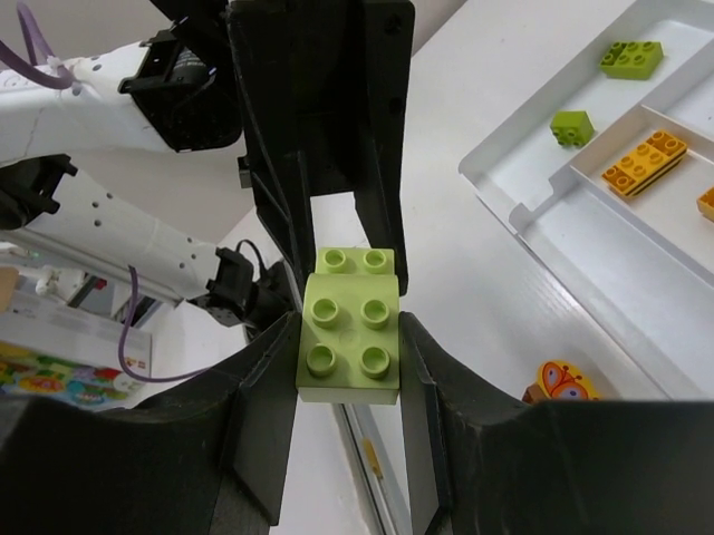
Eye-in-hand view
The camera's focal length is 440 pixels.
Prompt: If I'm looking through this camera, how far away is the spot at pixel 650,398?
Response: Roughly 33.0 cm.

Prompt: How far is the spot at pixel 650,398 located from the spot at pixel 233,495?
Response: Around 35.6 cm, point to point.

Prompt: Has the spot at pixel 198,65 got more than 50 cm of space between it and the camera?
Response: No

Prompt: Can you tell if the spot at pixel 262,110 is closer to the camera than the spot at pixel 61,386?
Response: Yes

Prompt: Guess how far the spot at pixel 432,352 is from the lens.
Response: Its depth is about 10.3 cm.

